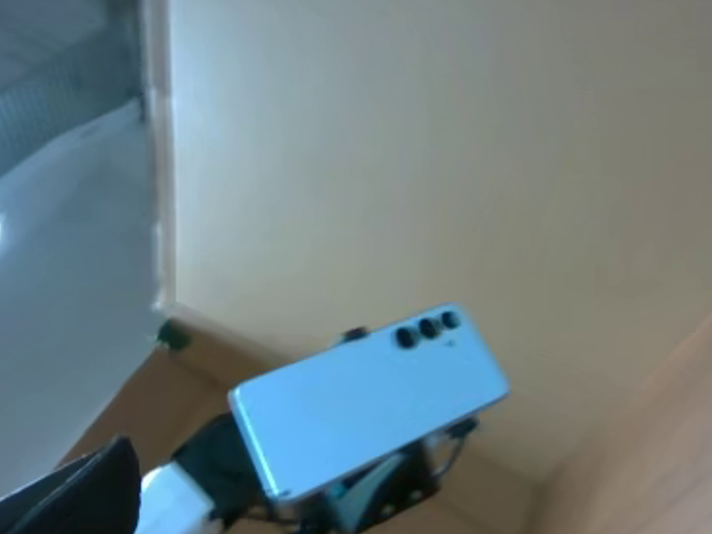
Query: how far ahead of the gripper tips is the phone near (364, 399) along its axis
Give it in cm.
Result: Around 21.1 centimeters forward.
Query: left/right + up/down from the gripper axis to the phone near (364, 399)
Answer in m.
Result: The gripper should go 0.045 meters left and 0.152 meters down.
